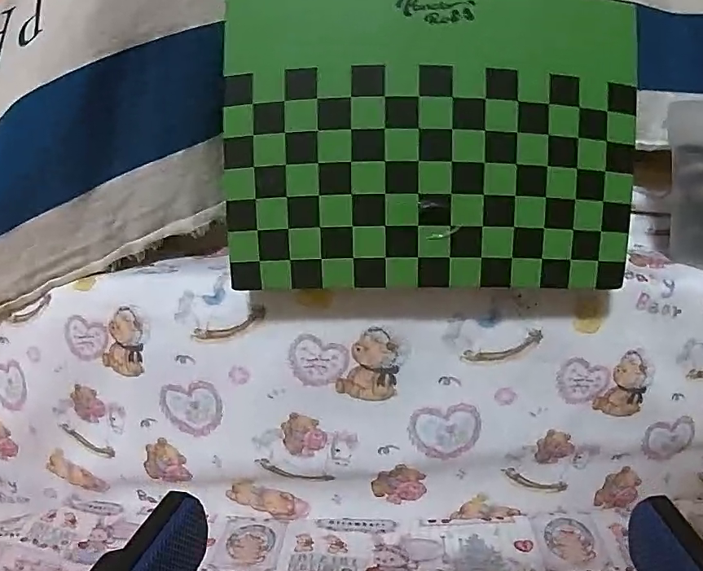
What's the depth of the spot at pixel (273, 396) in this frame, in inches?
9.6 inches
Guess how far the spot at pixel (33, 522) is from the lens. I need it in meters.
0.250 meters
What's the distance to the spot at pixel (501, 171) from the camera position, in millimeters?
193 millimeters
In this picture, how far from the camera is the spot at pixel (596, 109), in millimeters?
182 millimeters
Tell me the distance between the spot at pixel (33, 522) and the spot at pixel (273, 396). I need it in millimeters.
194 millimeters
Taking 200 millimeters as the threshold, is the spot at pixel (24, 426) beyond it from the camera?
Yep
